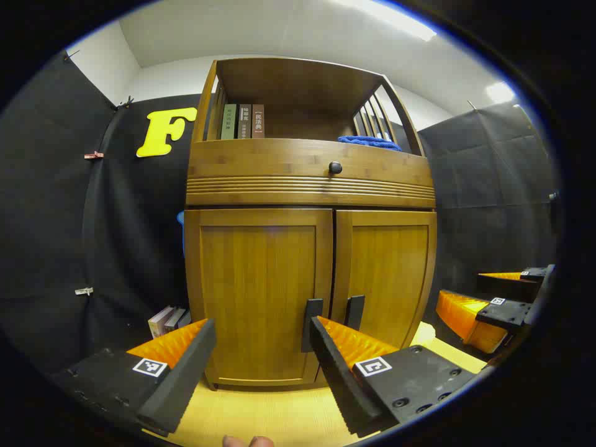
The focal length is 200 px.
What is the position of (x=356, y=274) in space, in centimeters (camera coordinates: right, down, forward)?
(12.5, 11.6, 38.8)

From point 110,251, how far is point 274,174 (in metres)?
0.86

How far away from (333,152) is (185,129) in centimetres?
75.8

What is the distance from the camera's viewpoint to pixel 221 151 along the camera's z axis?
352 mm

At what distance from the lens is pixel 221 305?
34.3cm

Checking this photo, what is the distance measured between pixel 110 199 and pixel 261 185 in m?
0.81

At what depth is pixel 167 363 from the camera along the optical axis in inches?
2.36

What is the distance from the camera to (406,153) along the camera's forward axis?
415mm

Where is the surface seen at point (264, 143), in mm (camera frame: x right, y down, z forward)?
(-61, -186, 369)

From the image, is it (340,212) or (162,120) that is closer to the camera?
(340,212)

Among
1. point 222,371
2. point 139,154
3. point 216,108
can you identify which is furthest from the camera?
point 139,154

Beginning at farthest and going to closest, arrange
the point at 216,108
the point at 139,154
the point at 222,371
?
the point at 139,154 > the point at 216,108 > the point at 222,371

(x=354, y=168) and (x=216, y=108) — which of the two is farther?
(x=216, y=108)

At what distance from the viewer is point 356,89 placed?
0.59m

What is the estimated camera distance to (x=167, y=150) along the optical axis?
27.56 inches

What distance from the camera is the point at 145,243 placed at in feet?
2.18

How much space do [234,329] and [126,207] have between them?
76.6 centimetres

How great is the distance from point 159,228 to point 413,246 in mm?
893

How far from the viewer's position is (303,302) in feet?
1.22

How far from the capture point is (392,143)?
48.3 centimetres

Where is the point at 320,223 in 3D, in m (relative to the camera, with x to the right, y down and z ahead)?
(0.044, 0.001, 0.380)

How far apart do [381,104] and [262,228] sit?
2.193 ft

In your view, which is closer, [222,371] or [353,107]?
[222,371]
